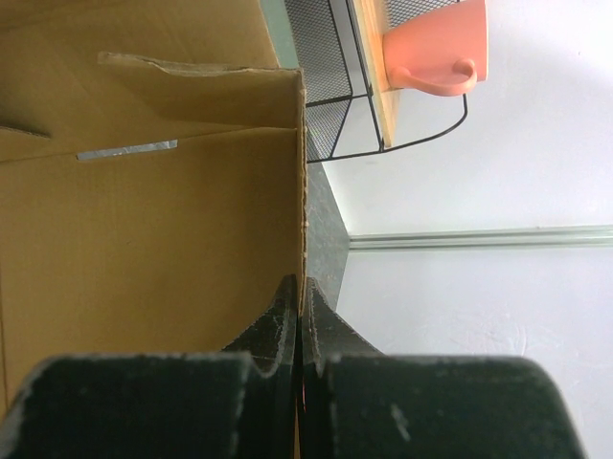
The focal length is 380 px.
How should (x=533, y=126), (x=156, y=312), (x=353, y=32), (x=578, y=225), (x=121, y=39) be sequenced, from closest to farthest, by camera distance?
(x=121, y=39), (x=156, y=312), (x=353, y=32), (x=533, y=126), (x=578, y=225)

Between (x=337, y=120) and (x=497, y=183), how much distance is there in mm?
322

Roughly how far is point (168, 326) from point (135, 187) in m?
0.075

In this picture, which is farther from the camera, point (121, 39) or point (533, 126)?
point (533, 126)

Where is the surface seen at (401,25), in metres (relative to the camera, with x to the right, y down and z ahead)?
(0.107, -0.227, 0.410)

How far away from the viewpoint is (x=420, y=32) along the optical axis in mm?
390

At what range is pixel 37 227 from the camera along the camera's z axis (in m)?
0.208

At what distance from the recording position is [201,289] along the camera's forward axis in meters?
0.184

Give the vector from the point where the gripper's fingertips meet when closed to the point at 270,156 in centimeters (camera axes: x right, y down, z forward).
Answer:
(-1.4, -5.5, 2.5)

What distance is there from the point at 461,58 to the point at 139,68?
0.358m

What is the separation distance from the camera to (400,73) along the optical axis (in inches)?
16.05

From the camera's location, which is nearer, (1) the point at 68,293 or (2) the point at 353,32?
(1) the point at 68,293

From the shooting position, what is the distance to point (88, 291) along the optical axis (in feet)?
0.657

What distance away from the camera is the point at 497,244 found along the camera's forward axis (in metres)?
0.749

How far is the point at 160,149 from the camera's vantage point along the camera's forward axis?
193mm

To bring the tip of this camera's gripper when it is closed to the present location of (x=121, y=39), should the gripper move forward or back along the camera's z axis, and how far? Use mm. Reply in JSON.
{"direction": "back", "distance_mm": 21}

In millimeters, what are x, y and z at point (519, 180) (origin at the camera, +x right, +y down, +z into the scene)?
(378, -88, 654)

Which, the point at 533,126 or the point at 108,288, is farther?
the point at 533,126

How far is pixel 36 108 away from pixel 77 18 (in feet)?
0.176

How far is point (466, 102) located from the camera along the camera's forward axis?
1.859ft

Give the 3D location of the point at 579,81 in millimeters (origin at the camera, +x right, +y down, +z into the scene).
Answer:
(380, -206, 511)

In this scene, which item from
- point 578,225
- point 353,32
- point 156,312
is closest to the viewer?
point 156,312

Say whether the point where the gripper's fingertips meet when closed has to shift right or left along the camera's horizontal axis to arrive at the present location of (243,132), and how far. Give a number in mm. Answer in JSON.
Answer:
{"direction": "left", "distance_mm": 27}

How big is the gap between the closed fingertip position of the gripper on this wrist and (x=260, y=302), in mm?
36

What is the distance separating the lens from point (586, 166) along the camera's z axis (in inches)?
23.80

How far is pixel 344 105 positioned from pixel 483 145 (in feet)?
0.816

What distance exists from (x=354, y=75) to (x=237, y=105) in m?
0.442
